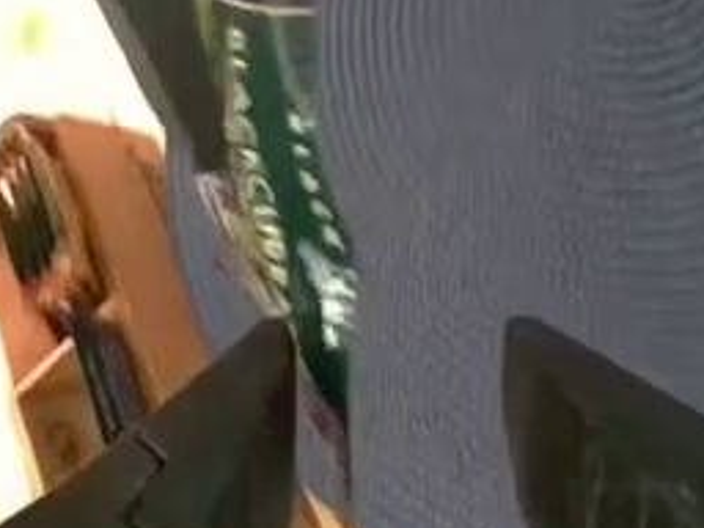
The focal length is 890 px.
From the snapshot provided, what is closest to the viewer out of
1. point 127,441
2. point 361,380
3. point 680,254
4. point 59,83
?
point 127,441

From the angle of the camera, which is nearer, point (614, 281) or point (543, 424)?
point (543, 424)

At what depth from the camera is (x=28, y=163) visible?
0.312m

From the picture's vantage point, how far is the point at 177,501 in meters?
0.064

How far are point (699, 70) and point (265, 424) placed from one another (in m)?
0.194

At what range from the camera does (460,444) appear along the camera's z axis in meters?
0.271

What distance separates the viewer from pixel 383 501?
285 millimetres

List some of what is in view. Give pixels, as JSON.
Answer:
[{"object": "single tea sachet", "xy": [281, 243]}]

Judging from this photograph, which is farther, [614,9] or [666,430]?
[614,9]

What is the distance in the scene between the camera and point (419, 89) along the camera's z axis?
0.291 metres

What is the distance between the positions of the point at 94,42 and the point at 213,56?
12.49 inches

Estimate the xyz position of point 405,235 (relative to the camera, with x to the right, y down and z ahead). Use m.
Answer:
(0.017, -0.010, 0.289)

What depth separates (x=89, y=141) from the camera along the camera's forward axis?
0.333 metres

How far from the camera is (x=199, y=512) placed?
0.209 ft

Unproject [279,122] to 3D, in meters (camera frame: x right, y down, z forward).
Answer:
(-0.009, -0.017, 0.107)

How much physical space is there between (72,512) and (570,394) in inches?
1.89

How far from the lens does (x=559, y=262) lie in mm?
257

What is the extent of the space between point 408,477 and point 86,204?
145mm
